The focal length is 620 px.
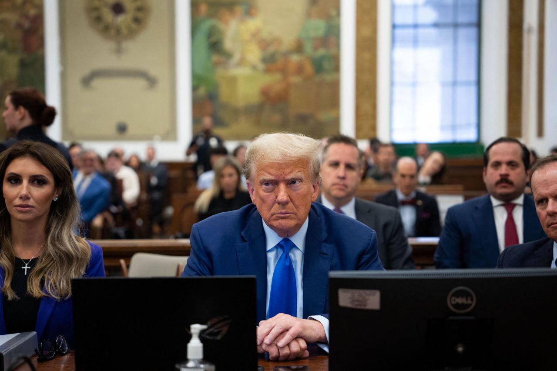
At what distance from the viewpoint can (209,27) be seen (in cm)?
1463

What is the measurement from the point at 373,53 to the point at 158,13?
514 centimetres

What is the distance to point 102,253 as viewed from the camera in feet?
8.48

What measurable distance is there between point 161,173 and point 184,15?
155 inches

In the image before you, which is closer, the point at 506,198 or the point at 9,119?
the point at 506,198

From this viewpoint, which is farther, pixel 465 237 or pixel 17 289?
pixel 465 237

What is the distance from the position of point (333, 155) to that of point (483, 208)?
3.42ft

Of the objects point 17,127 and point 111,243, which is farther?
point 17,127

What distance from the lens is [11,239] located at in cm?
258

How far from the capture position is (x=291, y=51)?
14688 millimetres

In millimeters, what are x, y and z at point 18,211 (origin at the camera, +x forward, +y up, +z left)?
(2477, -103, 1038)

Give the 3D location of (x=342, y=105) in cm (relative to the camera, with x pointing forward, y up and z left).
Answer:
(1462, 188, -151)

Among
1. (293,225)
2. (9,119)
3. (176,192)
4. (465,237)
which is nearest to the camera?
(293,225)

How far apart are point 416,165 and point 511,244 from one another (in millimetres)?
2435

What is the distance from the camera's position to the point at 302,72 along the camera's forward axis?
14727 millimetres

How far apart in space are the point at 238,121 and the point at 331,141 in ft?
34.6

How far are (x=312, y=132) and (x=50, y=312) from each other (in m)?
12.5

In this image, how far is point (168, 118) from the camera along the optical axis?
14.6 metres

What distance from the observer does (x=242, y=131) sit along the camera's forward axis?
14789 millimetres

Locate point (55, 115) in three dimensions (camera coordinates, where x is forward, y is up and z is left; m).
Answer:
(5.02, 0.57, 1.81)

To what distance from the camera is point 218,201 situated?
6387 millimetres

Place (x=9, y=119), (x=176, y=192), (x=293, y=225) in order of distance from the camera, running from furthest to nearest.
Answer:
(x=176, y=192) > (x=9, y=119) > (x=293, y=225)

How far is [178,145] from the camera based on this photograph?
1466cm
